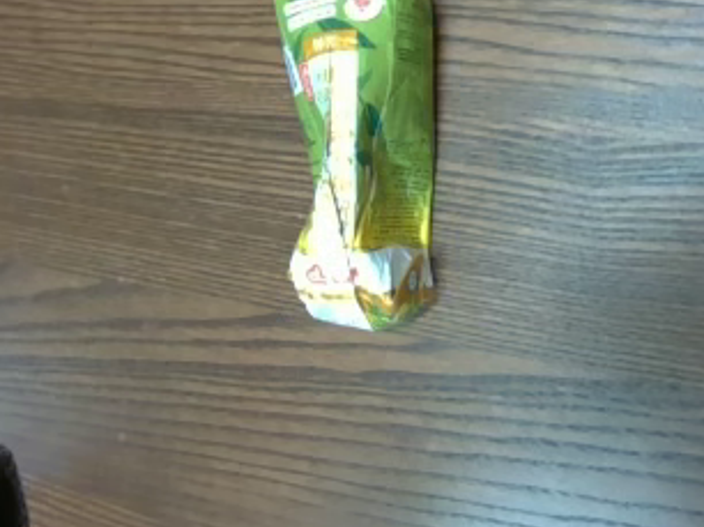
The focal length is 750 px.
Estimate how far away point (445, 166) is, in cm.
31.0
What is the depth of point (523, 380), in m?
0.30
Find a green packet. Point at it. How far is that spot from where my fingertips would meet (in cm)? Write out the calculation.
Where the fingertips would meet: at (378, 491), depth ≈ 9.5 cm
Green packet: at (353, 10), depth ≈ 27.5 cm
Forward = object depth - fingertip depth = 27.5 - 9.5 = 18.0 cm
Right of the fingertips ≈ -1.0 cm
Down from the fingertips ≈ -11.1 cm
Distance = √(forward² + right² + down²) = √(18.0² + (-1.0)² + (-11.1)²) = 21.2 cm
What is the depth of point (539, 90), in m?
0.29
